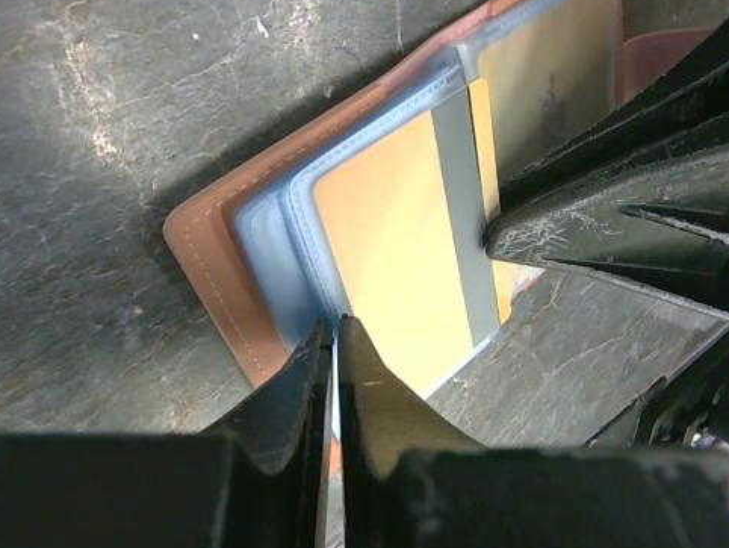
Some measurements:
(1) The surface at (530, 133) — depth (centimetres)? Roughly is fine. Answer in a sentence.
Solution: In camera coordinates, the surface at (530, 133) has a depth of 18 centimetres.
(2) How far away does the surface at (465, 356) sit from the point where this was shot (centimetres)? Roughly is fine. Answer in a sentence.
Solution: The range from the camera to the surface at (465, 356) is 19 centimetres.
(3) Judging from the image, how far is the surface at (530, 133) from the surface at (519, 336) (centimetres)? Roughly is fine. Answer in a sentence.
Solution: The estimated distance from the surface at (519, 336) to the surface at (530, 133) is 9 centimetres.
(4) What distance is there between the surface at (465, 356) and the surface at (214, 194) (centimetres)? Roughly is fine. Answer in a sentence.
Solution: Between the surface at (465, 356) and the surface at (214, 194), the distance is 10 centimetres.
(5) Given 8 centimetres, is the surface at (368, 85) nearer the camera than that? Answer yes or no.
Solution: no
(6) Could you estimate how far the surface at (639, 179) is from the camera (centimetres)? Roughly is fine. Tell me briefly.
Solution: The surface at (639, 179) is at a depth of 15 centimetres.
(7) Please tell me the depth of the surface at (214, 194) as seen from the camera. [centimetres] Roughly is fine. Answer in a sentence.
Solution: From the look of it, the surface at (214, 194) is 12 centimetres from the camera.
